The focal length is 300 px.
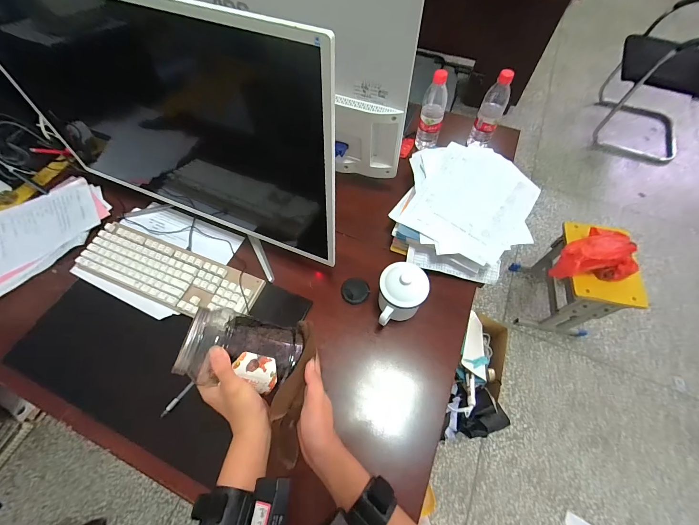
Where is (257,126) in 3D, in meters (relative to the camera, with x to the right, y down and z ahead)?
(-0.467, -0.689, 1.504)

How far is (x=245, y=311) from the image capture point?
63.4 cm

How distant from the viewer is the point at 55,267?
2.324ft

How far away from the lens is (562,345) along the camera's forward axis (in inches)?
53.99

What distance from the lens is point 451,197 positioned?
0.687 metres

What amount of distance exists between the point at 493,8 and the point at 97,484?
9.583 ft

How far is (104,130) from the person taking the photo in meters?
0.984

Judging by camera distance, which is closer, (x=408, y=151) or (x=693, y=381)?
(x=408, y=151)

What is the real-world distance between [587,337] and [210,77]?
2121 millimetres

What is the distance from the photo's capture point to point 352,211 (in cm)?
75.3

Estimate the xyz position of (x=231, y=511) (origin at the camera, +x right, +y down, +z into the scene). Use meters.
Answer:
(-0.118, 0.251, 0.299)

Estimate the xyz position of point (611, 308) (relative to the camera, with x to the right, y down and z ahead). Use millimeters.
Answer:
(950, 167, 1075)

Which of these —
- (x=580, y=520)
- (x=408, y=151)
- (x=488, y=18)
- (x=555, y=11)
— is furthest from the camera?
(x=488, y=18)

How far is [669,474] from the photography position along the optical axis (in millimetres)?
1168

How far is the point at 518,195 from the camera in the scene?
69.5cm

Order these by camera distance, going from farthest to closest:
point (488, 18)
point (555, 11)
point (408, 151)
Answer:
point (488, 18), point (555, 11), point (408, 151)

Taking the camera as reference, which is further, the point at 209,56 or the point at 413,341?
the point at 209,56

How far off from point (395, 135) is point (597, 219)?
162.9 centimetres

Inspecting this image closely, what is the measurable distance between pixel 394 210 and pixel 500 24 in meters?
1.722

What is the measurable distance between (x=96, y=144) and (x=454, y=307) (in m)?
1.200

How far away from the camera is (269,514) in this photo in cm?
28.8

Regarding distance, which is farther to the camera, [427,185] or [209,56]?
[209,56]

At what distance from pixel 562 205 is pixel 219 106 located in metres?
1.940
